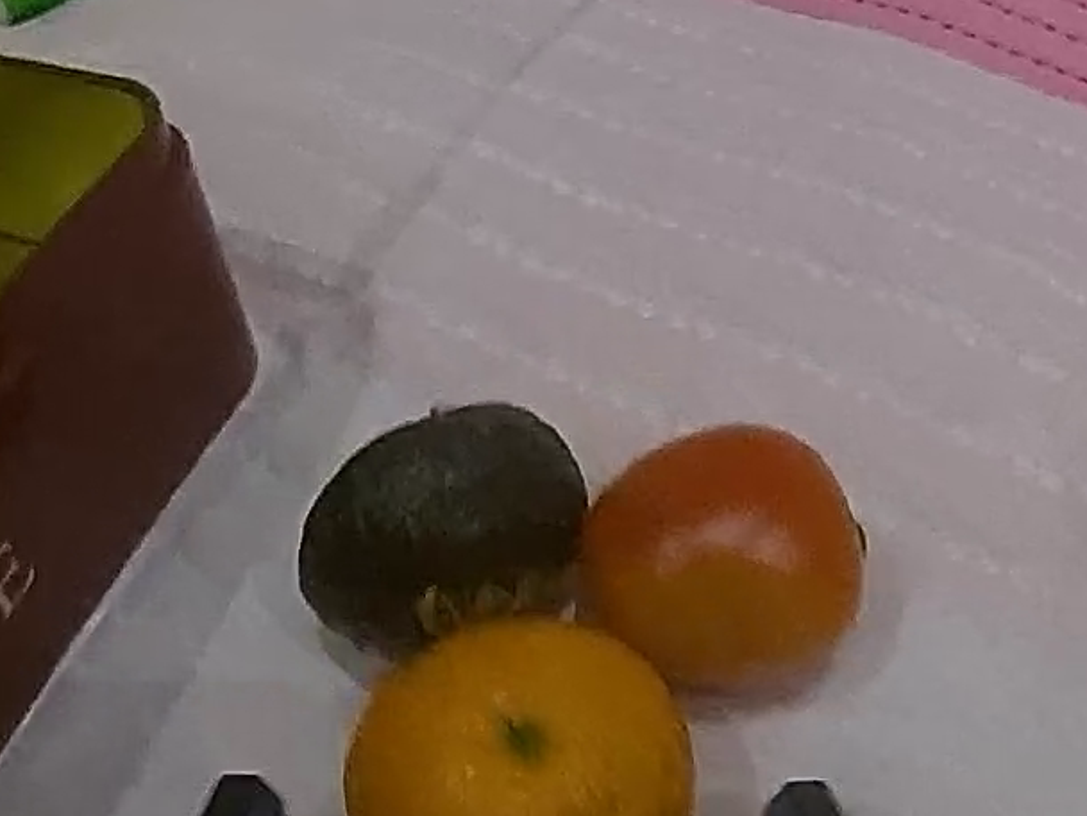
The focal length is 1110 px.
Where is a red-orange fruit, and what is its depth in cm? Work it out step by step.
Location: (724, 553)
Edges: (624, 469), (836, 645)
Size in pixels = sqrt((836 - 624)^2 + (645 - 469)^2) = 276 px
Physical size: about 3.2 cm
Depth = focal length * physical size / size in pixels = 1110 * 3.2 / 276 = 12.9 cm
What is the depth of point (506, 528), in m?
0.124
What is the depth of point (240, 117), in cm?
21.3
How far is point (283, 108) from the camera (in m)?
0.214
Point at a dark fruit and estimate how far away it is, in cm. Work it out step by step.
Location: (444, 518)
Edges: (297, 567), (586, 487)
Size in pixels = sqrt((586 - 297)^2 + (567 - 487)^2) = 300 px
Physical size: about 3.6 cm
Depth = focal length * physical size / size in pixels = 1110 * 3.6 / 300 = 13.3 cm
